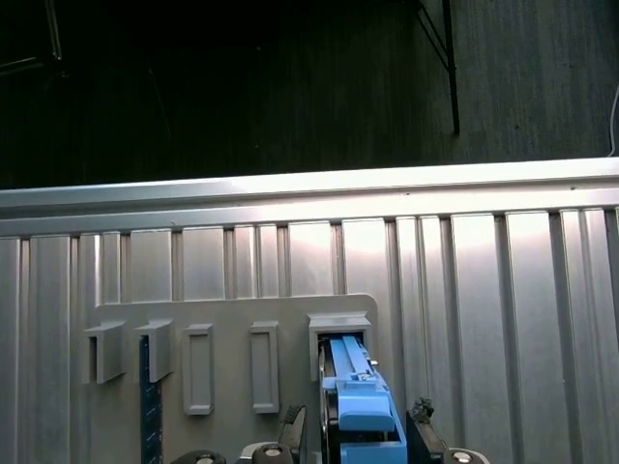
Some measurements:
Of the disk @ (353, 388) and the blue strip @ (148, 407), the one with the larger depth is the blue strip.
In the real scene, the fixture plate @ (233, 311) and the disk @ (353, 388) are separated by 14.6 centimetres, point to point.
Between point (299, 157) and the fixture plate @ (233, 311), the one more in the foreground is the fixture plate @ (233, 311).
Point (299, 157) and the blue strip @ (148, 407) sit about 88.5 centimetres from each other.
